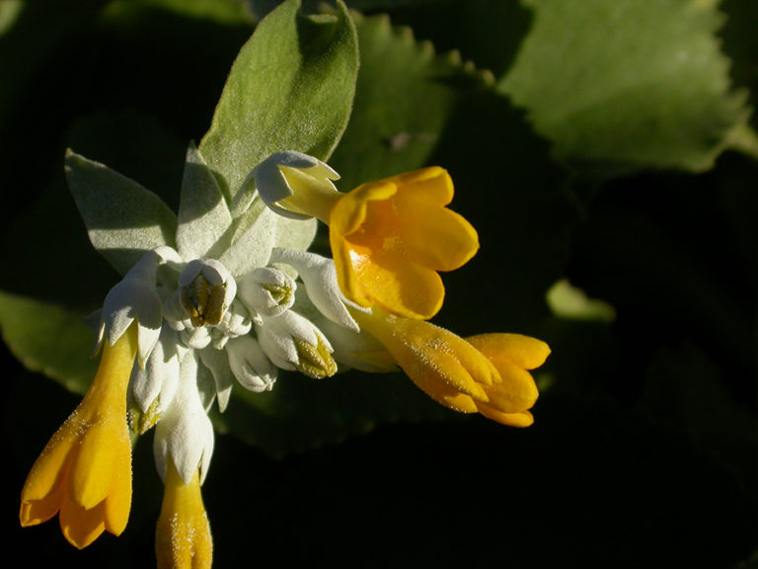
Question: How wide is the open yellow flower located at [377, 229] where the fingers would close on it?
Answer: Approx. 0.01 metres

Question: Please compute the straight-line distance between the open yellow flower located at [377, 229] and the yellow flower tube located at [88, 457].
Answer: Approx. 0.03 metres

